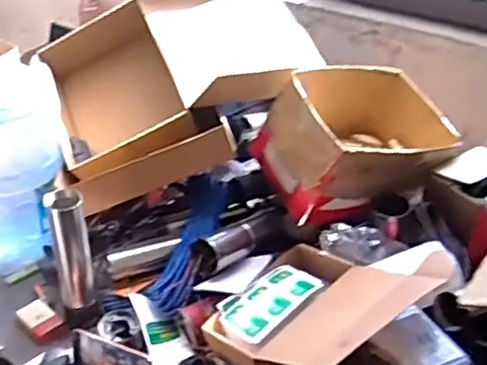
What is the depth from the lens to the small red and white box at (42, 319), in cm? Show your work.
Edge pixels: (24, 306), (56, 336)
True span across the line of sight ≈ 8.6 cm
Apparent span = √((56 - 24)² + (336 - 306)²) = 44 px
Focal length ≈ 630 px
Distance from the camera = focal length × true span / apparent span = 630 × 8.6 / 44 = 123.1 cm
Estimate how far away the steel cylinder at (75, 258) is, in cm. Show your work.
Edge pixels: (61, 188), (83, 329)
True span across the line of sight ≈ 26.1 cm
Apparent span = √((83 - 61)² + (329 - 188)²) = 143 px
Distance from the camera = focal length × true span / apparent span = 630 × 26.1 / 143 = 115.0 cm
